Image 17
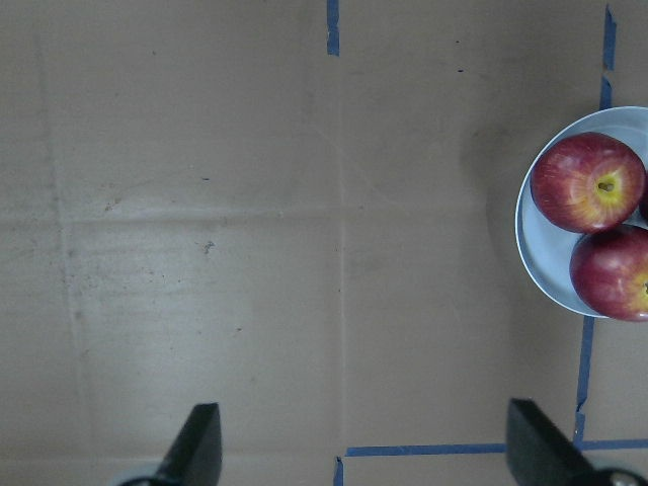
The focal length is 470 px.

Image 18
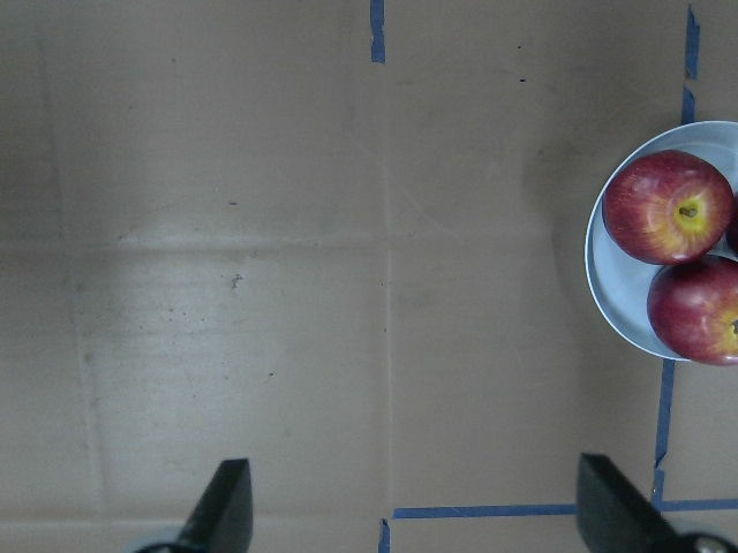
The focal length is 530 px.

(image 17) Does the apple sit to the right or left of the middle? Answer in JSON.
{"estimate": "right"}
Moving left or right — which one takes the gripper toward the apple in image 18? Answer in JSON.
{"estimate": "right"}
